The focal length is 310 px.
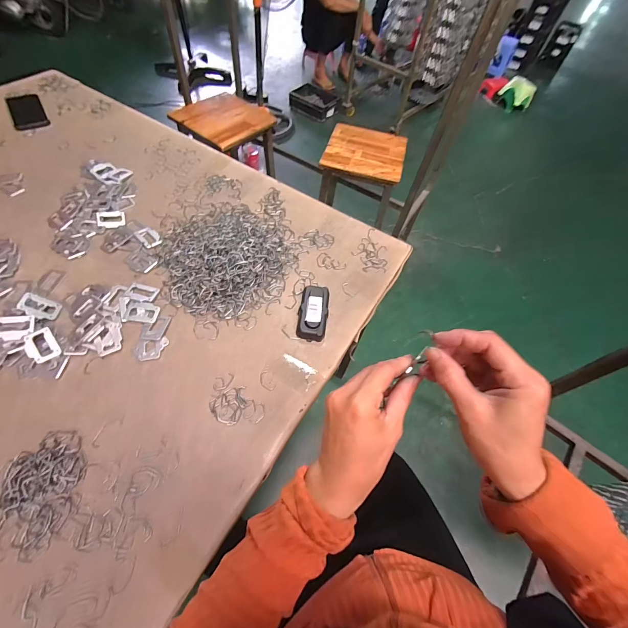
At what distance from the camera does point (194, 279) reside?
0.579 m

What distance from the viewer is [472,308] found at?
167.1 centimetres

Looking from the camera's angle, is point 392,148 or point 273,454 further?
point 392,148

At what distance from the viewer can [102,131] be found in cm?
84.3

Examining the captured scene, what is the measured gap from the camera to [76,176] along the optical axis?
0.743 meters

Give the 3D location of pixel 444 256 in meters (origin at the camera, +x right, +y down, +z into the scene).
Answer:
(0.749, -0.331, 1.801)

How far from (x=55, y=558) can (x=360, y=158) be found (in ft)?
4.196

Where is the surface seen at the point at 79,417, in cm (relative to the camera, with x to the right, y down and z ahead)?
(-33.9, 14.9, 45.2)

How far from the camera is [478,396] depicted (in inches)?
9.19

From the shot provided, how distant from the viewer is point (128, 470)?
419mm

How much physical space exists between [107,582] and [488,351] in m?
0.476

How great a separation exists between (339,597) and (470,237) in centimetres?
230.9

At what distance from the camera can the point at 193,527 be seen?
1.270 ft

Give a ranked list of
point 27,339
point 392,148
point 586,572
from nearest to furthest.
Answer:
point 586,572
point 27,339
point 392,148

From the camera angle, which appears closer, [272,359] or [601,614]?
[601,614]

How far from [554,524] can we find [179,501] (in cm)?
40.0

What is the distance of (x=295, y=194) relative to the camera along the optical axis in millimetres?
762

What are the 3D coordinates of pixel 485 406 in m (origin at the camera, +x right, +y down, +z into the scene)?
(0.125, 0.067, 0.228)

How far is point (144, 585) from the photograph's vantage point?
0.356 meters

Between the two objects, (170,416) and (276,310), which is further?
(276,310)

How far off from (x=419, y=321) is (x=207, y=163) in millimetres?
1166

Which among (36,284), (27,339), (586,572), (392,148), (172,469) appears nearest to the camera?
(586,572)

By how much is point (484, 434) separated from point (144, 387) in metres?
0.457
